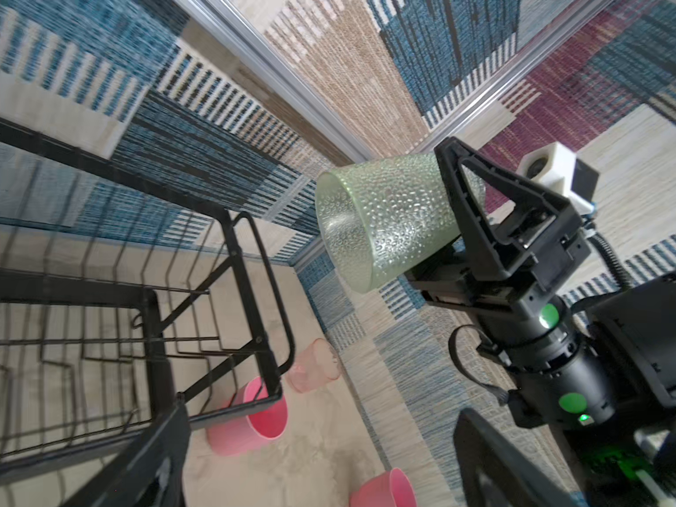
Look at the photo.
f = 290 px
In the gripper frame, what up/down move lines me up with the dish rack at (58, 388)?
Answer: 7.2 in down
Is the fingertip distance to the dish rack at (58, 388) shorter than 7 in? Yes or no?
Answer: no
